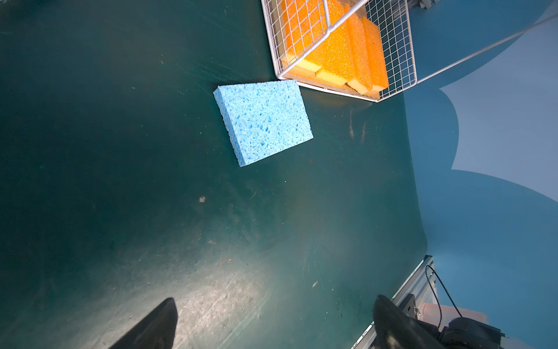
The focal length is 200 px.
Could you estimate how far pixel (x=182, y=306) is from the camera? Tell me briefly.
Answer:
I'd say 165 mm.
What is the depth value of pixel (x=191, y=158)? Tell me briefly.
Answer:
About 177 mm.
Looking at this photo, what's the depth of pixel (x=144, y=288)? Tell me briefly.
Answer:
Approximately 149 mm.
